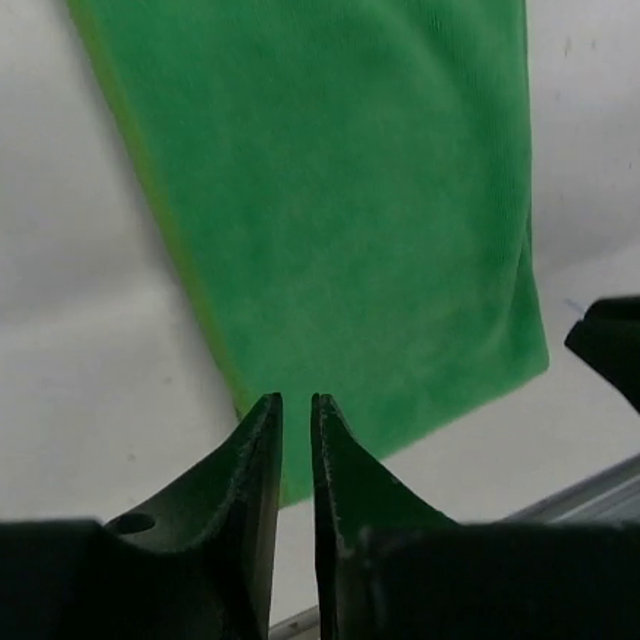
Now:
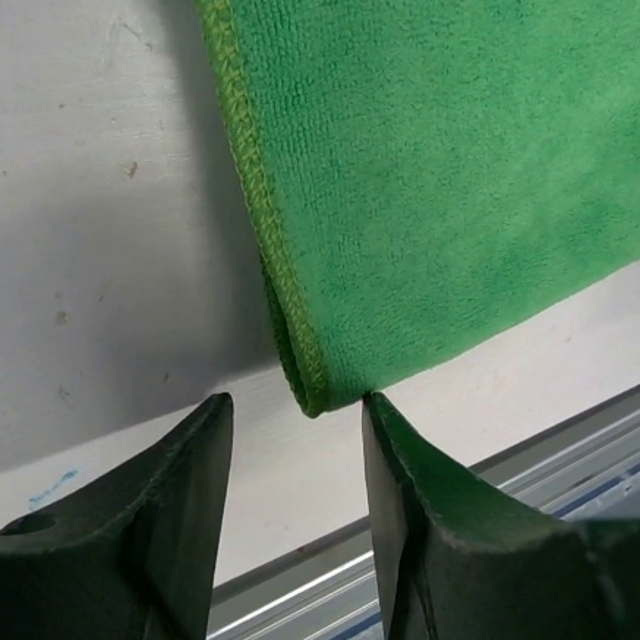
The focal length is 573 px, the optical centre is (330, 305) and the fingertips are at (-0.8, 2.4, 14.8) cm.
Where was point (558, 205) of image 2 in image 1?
[420, 371]
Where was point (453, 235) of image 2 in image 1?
[350, 394]
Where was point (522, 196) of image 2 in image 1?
[396, 368]
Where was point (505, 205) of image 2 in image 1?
[382, 376]
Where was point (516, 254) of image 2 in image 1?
[401, 401]
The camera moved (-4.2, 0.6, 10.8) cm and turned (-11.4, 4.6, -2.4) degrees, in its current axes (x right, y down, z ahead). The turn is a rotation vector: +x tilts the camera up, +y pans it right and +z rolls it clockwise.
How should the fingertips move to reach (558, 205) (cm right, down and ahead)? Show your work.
Match in image 1: (420, 371)
Lens distortion: small
With the camera's turn undone = (420, 371) rotated by (11.4, -4.6, 2.4) degrees = (373, 259)
Parallax in x = 373 − 558 = -185 px
Pixels from centre = 373 − 330 = 43 px
Depth = (focal length × move right − pixels from centre × move ahead) / parallax = (573 × (-4.2) − 43 × 10.8) / (-185) = (-2406.6 − 464.4) / (-185) = -2871 / (-185) = 15.5 cm
Right of the camera = (x − centre x) × depth / focal length = (558 − 330) × 15.5 / 573 = 6.2 cm
Down from the camera = (y − centre y) × depth / focal length = (205 − 305) × 15.5 / 573 = -2.7 cm
From the fingertips = (right, down, depth) − fingertips = (6.2, -2.7, 15.5) − (-0.8, 2.4, 14.8) = (7.0, -5.1, 0.7) cm
Between the fingers? no
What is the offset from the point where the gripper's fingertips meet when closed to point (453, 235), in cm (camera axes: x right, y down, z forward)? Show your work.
Match in image 1: (350, 394)
Lens distortion: small
With the camera's turn undone = (350, 394) rotated by (11.4, -4.6, 2.4) degrees = (303, 279)
Parallax in x = 303 − 453 = -150 px
Pixels from centre = 303 − 330 = -27 px
Depth = (focal length × move right − pixels from centre × move ahead) / parallax = (573 × (-4.2) − (-27) × 10.8) / (-150) = (-2406.6 − (-291.6)) / (-150) = -2115 / (-150) = 14.1 cm
Right of the camera = (x − centre x) × depth / focal length = (453 − 330) × 14.1 / 573 = 3.0 cm
Down from the camera = (y − centre y) × depth / focal length = (235 − 305) × 14.1 / 573 = -1.7 cm
From the fingertips = (right, down, depth) − fingertips = (3.0, -1.7, 14.1) − (-0.8, 2.4, 14.8) = (3.8, -4.1, -0.7) cm
Between the fingers? no
